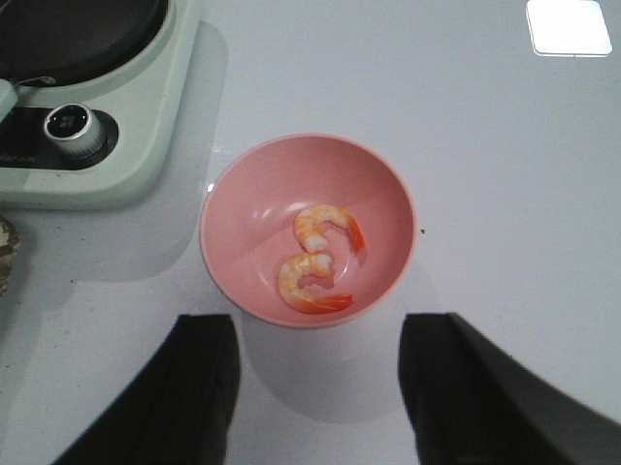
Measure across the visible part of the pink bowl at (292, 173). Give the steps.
Real size ≈ 13.2 cm
Edges: (235, 302), (380, 157)
Size in pixels = √((380 − 235)² + (302 − 157)²) = 205 px
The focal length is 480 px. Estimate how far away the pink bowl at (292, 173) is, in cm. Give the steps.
Depth = focal length × real size ÷ size in pixels = 480 × 13.2 ÷ 205 = 30.9 cm
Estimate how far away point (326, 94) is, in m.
0.421
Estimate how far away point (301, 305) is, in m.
0.316
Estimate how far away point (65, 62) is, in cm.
35.0
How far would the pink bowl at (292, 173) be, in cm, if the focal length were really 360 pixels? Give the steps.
Depth = focal length × real size ÷ size in pixels = 360 × 13.2 ÷ 205 = 23.2 cm
